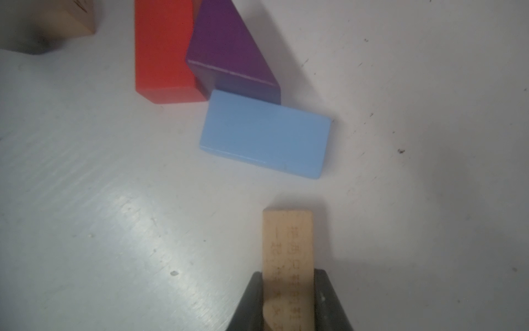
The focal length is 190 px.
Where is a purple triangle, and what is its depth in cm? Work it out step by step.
Position in the image: (226, 43)
Edge pixels: (196, 77), (256, 43)
Apparent size = √((256 - 196)² + (77 - 43)²) = 69 px
Physical size ≈ 2.9 cm
Distance = focal length · physical size / apparent size = 190 · 2.9 / 69 = 8.0 cm
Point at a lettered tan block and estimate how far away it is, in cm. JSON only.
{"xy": [287, 240], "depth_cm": 8.3}
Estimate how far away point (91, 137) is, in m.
0.098
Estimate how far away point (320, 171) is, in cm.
8.6
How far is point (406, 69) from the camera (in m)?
0.107
